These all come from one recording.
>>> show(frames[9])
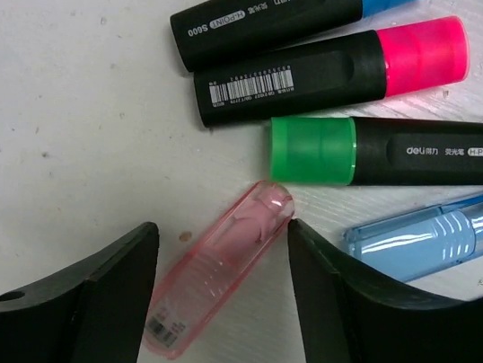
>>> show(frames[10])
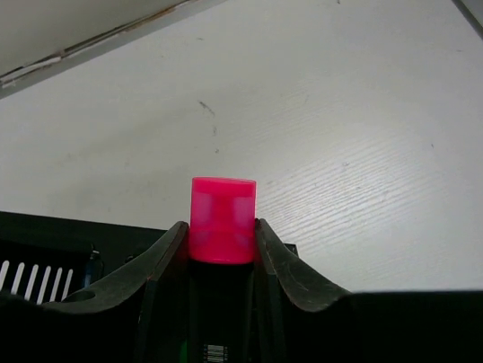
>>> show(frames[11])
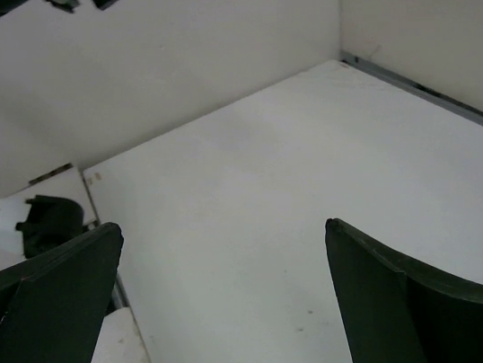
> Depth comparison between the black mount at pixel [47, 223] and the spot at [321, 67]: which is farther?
spot at [321, 67]
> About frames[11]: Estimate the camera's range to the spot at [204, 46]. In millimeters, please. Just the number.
781
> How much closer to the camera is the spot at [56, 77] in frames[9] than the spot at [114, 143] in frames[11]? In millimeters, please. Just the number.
652
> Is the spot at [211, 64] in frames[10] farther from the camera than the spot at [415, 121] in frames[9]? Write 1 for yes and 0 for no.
1
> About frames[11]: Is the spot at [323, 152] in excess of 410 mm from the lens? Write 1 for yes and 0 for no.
1
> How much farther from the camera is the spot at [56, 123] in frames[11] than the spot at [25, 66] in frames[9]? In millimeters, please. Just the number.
567
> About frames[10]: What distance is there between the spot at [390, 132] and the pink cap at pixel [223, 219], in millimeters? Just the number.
231
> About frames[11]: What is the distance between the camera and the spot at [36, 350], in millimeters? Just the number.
85
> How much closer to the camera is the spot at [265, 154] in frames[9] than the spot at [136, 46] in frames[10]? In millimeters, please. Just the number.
245
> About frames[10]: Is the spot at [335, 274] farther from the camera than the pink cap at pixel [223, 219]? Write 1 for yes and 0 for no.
1
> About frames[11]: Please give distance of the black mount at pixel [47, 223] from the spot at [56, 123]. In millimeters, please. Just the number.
346
